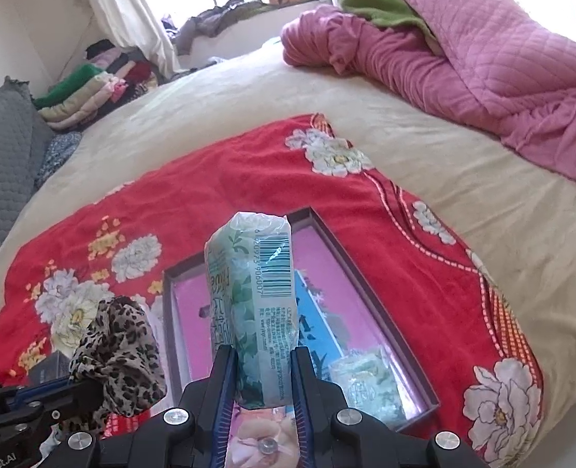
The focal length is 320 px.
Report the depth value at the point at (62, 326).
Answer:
Roughly 42.5 centimeters from the viewpoint.
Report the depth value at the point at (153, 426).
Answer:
Roughly 6.5 centimeters from the viewpoint.
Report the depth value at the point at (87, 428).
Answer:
Roughly 13.7 centimeters from the viewpoint.
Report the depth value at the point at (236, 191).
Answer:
Roughly 55.7 centimeters from the viewpoint.
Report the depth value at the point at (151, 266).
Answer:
Roughly 48.4 centimeters from the viewpoint.
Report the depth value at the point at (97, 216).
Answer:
Roughly 64.3 centimeters from the viewpoint.
